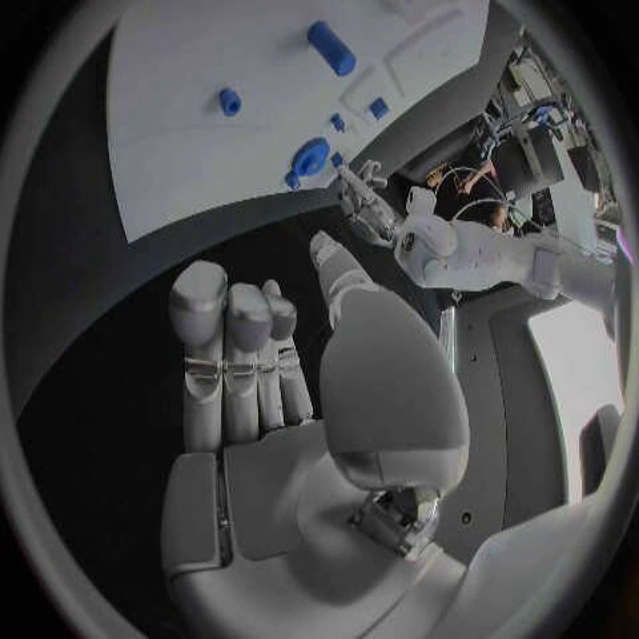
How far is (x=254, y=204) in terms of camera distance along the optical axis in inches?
10.97

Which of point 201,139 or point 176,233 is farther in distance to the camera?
point 176,233

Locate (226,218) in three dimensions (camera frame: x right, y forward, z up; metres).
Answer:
(-0.143, 0.257, 0.130)

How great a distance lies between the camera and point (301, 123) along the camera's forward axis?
0.519ft

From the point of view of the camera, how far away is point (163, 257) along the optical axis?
205mm

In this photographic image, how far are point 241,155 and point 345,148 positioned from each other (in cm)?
20.1

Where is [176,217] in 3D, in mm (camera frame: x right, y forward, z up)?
(-160, 159, 93)

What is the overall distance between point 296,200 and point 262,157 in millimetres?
208

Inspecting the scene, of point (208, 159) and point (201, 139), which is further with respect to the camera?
point (208, 159)

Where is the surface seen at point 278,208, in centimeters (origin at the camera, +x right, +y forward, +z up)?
(-7.7, 35.7, 19.0)

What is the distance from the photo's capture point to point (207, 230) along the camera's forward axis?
242 millimetres

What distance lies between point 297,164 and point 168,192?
167 millimetres

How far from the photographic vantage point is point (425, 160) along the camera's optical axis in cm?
119.1

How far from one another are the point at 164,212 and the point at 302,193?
0.967ft

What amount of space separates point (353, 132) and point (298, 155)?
10.4 centimetres

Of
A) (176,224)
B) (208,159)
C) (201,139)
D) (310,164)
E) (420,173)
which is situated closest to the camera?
(201,139)

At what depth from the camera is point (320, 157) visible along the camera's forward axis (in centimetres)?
22.0

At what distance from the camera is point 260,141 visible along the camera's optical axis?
0.151m

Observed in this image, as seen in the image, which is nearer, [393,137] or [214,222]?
[214,222]

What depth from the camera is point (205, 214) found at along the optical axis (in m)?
0.209

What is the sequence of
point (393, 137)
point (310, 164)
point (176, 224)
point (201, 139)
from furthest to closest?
point (393, 137), point (310, 164), point (176, 224), point (201, 139)

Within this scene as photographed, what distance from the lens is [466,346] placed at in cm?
176.1

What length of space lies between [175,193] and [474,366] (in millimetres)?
2475
